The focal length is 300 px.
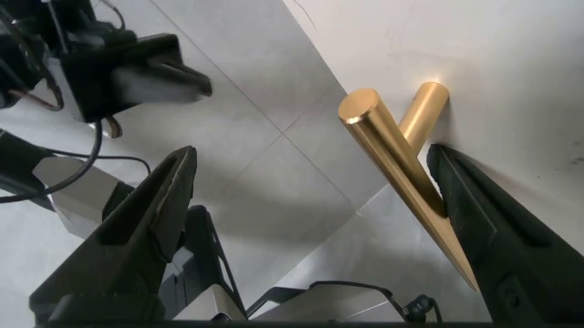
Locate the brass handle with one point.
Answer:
(401,169)

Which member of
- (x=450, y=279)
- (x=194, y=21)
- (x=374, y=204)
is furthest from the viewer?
(x=374, y=204)

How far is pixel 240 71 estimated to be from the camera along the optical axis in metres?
0.542

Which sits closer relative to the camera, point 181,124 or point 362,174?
point 181,124

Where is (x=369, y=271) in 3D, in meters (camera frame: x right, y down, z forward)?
(0.202, 0.286, 0.784)

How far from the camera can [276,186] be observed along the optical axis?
74.3 cm

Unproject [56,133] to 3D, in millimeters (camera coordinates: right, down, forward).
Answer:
(-408, -50, 516)

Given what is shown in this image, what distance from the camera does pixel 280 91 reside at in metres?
0.588

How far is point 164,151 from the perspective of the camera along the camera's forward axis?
595 mm

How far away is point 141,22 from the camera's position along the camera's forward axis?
1.502 feet

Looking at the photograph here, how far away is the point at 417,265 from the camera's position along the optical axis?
717mm

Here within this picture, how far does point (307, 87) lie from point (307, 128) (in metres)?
0.101

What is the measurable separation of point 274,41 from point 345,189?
1.467 feet

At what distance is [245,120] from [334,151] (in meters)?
0.245

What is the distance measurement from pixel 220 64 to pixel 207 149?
0.184 m

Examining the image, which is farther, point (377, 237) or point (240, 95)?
point (377, 237)

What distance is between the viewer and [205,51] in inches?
19.96

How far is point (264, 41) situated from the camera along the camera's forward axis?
1.719ft
